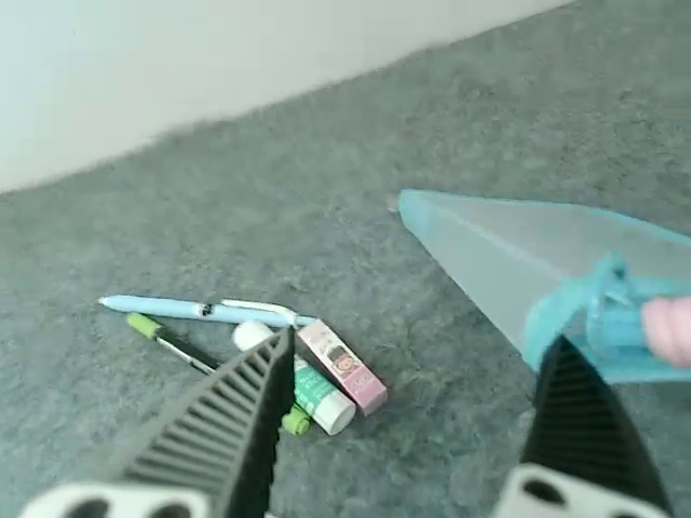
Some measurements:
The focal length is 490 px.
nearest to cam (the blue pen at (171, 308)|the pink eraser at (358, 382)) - the pink eraser
